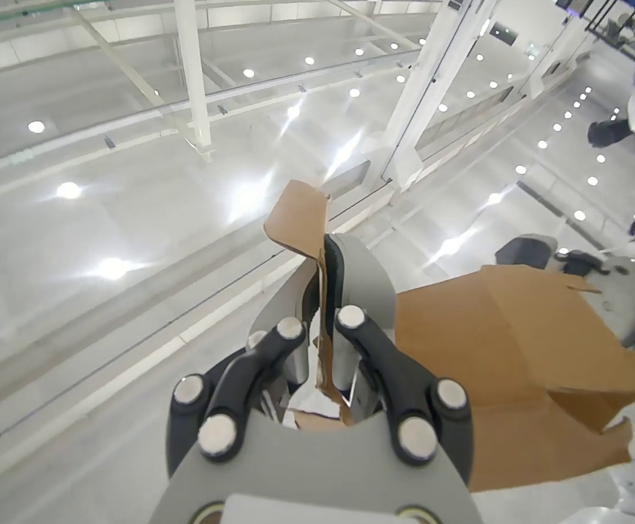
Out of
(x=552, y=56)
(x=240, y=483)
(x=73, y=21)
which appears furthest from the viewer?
(x=552, y=56)

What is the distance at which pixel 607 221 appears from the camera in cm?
445.5

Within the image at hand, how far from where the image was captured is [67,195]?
3.340 m

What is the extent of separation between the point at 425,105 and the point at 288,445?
5.320 meters

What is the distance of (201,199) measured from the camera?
4056mm

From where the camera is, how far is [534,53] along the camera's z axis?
187.54 inches

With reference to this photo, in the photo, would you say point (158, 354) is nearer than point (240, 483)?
No

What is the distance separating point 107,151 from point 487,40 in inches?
292.57

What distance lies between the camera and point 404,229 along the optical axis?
489.3cm

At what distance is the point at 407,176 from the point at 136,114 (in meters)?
4.260

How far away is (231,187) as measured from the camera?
13.874 feet

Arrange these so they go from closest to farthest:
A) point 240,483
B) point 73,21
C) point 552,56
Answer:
point 240,483 → point 73,21 → point 552,56

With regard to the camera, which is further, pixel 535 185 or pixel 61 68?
pixel 535 185

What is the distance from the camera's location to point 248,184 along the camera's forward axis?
432.0cm

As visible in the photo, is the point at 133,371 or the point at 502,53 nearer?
the point at 133,371

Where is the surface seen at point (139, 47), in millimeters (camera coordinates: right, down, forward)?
(-2736, -3297, 3752)

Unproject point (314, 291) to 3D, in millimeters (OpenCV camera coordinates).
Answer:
(1, 11, 110)

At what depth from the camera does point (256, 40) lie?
4.618 metres

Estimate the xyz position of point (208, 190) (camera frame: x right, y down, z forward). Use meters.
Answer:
(-1.630, -1.130, 4.101)

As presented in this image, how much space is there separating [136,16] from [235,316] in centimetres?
477.7

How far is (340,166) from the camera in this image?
4.812 m

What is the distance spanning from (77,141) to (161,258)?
1848mm
